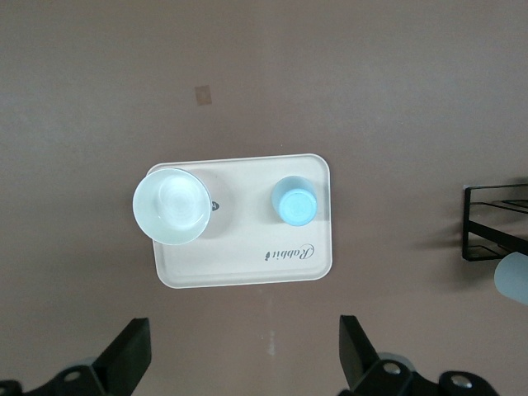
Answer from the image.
* **L/R of the light blue cup @ (x=294, y=200) w.r.t. gripper:** right
* **Image vertical correction to aim the jaws at the light blue cup @ (x=294, y=200):** up
* **forward fingertip travel left to the light blue cup @ (x=294, y=200):** 298 millimeters
